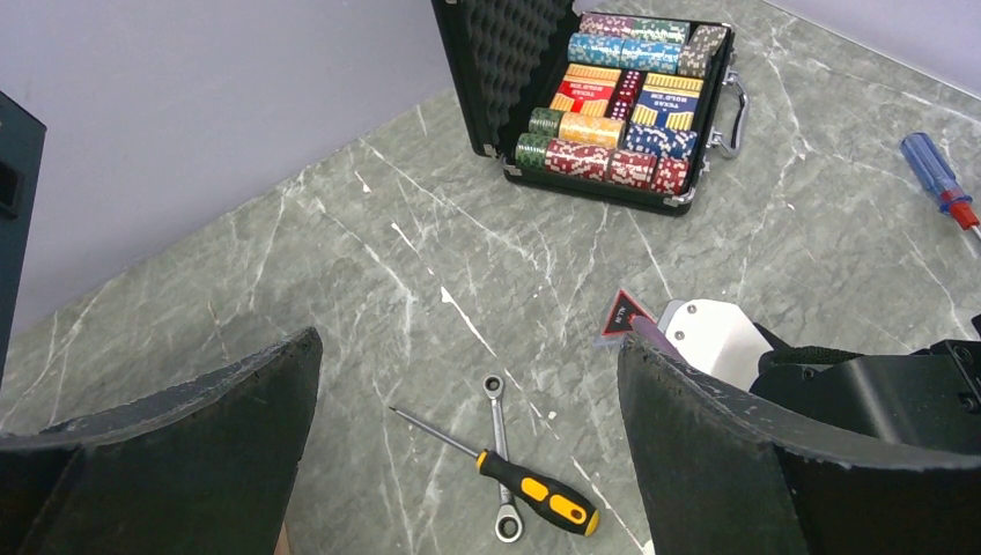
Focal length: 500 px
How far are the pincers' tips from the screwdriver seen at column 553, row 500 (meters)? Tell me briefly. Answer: About 0.276 metres.
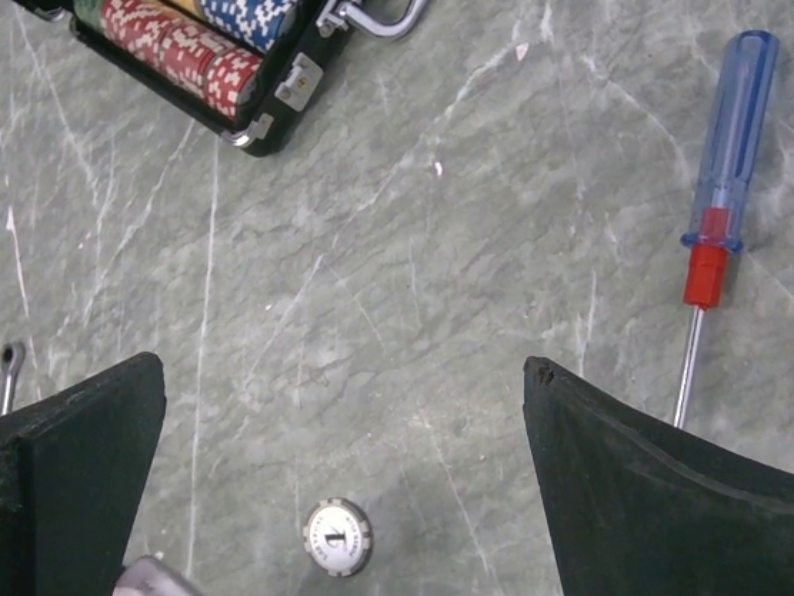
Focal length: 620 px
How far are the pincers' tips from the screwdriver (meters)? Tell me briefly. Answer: About 0.188 metres.
